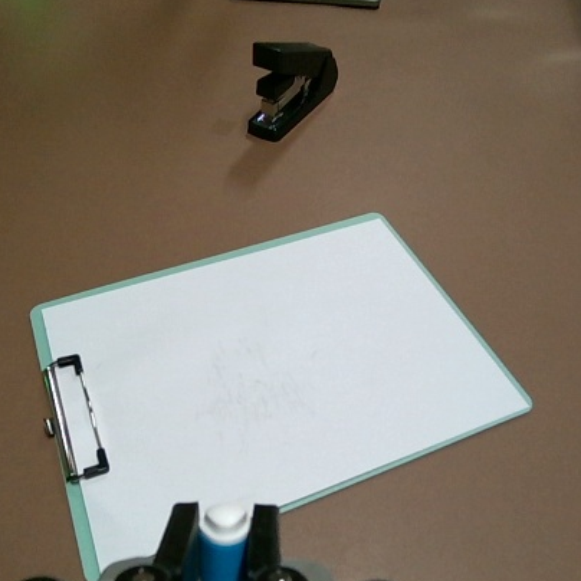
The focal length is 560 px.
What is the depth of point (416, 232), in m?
0.493
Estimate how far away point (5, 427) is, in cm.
36.7
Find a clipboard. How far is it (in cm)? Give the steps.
Position in the image: (279, 371)
Edge pixels: (60, 446), (449, 300)
Apparent size = √((449 − 60)² + (446 − 300)²) = 415 px
Actual size ≈ 30.6 cm
Distance from the camera = focal length × actual size / apparent size = 560 × 30.6 / 415 = 41.3 cm
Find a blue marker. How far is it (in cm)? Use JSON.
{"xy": [225, 522], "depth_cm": 13.8}
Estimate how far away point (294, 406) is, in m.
0.378
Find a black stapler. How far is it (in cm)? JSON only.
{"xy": [301, 78], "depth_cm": 57.4}
